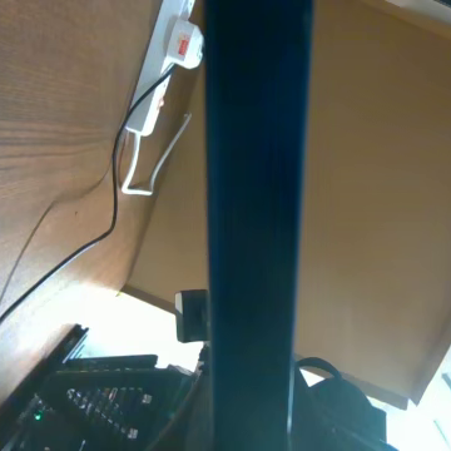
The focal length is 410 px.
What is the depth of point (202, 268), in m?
0.97
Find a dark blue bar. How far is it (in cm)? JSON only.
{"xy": [257, 30], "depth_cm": 5.0}
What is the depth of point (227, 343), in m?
0.06
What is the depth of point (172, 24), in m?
0.49
